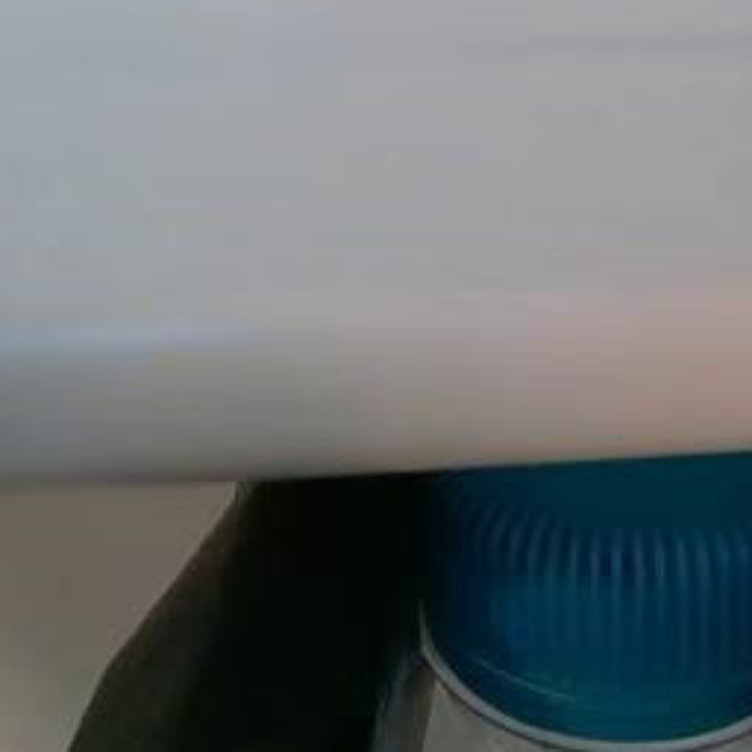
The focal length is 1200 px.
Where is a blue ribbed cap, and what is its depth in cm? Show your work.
Location: (624, 591)
Opposite edges: (627, 463), (643, 742)
Size in the image = √((643 - 627)² + (742 - 463)²) = 279 px
Actual size ≈ 1.8 cm
Distance = focal length · actual size / size in the image = 1200 · 1.8 / 279 = 7.7 cm
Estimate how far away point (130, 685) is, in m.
0.067
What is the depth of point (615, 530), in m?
0.076
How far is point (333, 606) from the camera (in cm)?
6.7
